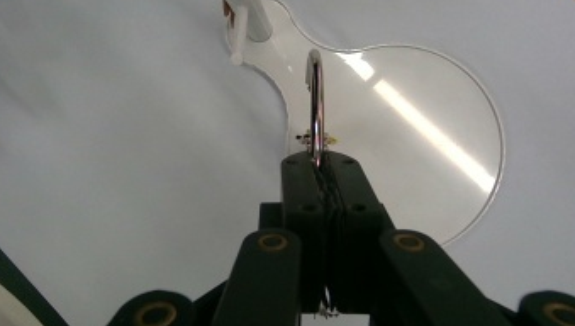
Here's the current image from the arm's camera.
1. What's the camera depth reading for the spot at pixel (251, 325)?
5.2 centimetres
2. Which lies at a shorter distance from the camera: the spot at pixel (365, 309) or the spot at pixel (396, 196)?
the spot at pixel (365, 309)
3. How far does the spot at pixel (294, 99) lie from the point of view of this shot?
30.0 centimetres
